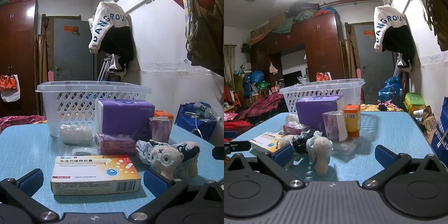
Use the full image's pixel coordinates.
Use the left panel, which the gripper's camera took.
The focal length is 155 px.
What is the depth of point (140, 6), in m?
1.059
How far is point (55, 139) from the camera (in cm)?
36.6
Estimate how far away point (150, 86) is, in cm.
121.1
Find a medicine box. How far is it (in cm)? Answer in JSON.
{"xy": [95, 175], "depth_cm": 20.5}
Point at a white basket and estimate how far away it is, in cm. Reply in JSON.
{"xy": [72, 99], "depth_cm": 33.4}
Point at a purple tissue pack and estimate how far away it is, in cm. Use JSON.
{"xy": [126, 116], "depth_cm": 30.0}
